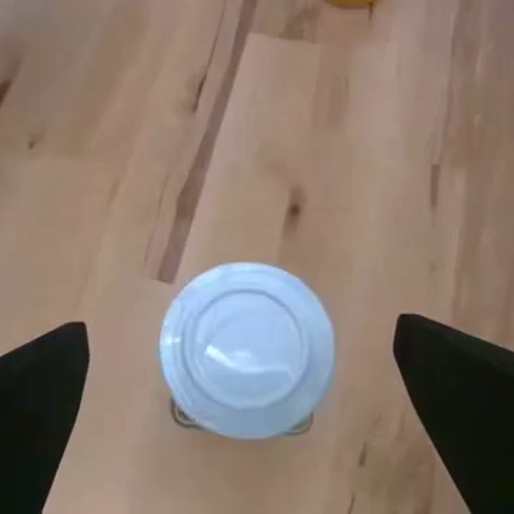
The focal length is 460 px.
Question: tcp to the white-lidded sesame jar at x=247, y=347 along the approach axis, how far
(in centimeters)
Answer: Approx. 0.6cm

